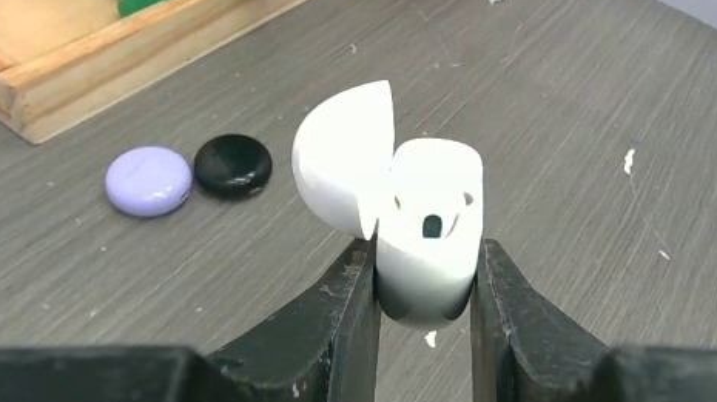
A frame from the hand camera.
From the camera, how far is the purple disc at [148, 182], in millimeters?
The purple disc at [148, 182] sits about 360 millimeters away.

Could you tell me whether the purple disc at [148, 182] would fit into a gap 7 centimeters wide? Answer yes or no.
yes

